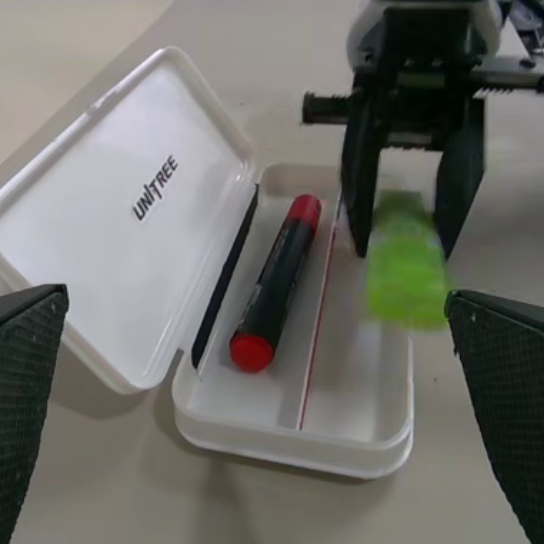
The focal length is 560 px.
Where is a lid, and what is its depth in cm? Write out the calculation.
Position in the image: (127, 212)
Edges: (62, 133), (211, 288)
Apparent size = sqrt((211 - 62)^2 + (288 - 133)^2) = 215 px
Actual size: about 10.1 cm
Distance from the camera = focal length * actual size / apparent size = 560 * 10.1 / 215 = 26.3 cm
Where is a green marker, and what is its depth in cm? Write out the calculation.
Position in the image: (407, 274)
Edges: (368, 257), (443, 263)
Apparent size = sqrt((443 - 368)^2 + (263 - 257)^2) = 75 px
Actual size: about 2.8 cm
Distance from the camera = focal length * actual size / apparent size = 560 * 2.8 / 75 = 20.9 cm
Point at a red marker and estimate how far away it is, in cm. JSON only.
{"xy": [260, 326], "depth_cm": 23.3}
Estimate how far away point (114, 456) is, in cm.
20.4
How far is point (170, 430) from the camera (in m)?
0.214
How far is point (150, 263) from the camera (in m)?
0.253
